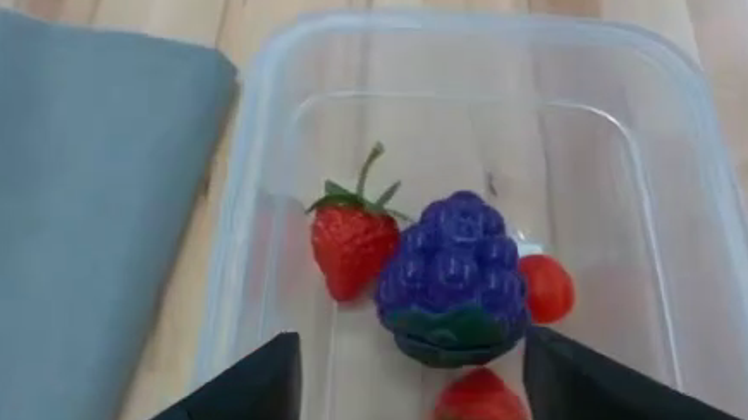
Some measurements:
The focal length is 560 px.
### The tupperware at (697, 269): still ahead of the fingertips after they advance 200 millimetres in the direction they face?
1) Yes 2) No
2) No

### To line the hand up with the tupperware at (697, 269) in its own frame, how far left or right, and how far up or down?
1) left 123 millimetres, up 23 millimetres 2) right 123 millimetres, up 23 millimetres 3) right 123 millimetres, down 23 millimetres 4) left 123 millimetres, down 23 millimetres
3) right 123 millimetres, down 23 millimetres

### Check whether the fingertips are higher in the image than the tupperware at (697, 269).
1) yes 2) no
2) no

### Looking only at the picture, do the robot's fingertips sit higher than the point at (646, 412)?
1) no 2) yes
2) yes

